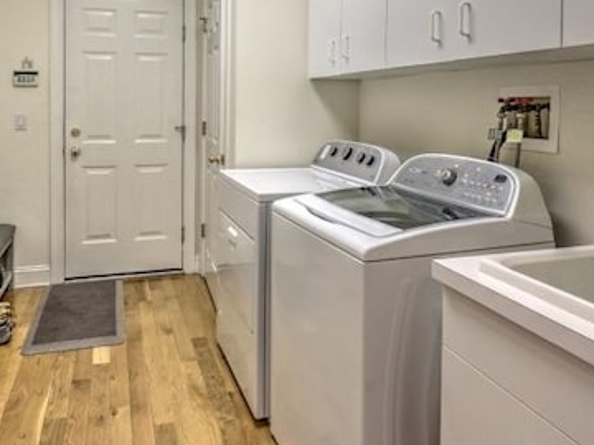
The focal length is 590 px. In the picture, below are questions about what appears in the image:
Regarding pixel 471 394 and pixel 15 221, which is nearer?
pixel 471 394

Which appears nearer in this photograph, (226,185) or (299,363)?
(299,363)

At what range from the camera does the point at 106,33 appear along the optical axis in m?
3.89

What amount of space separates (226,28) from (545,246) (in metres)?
2.12

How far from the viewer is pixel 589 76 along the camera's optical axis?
5.32 ft

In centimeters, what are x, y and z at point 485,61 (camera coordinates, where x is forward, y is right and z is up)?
(173, 54, 47)

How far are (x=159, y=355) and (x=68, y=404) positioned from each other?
1.90 feet

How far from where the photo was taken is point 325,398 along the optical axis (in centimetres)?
163

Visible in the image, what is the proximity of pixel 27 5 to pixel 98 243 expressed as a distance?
64.5 inches

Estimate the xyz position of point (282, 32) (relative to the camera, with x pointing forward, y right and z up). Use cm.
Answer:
(296, -7, 96)

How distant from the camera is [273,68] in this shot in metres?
2.97

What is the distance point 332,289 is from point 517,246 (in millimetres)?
501

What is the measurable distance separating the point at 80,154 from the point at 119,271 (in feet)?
2.84

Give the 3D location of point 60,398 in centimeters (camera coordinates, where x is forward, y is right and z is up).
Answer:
(241, -99, -73)

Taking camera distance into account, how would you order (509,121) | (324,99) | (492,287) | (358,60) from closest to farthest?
(492,287), (509,121), (358,60), (324,99)

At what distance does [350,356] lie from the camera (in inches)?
57.9

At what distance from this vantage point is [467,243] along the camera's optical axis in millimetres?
1529

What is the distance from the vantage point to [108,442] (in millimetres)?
2104

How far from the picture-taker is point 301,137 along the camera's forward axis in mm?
3049

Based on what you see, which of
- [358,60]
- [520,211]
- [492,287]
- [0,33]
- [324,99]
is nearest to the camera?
[492,287]

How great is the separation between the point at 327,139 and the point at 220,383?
133 centimetres

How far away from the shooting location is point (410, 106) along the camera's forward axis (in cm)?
255

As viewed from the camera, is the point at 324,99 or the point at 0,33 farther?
the point at 0,33
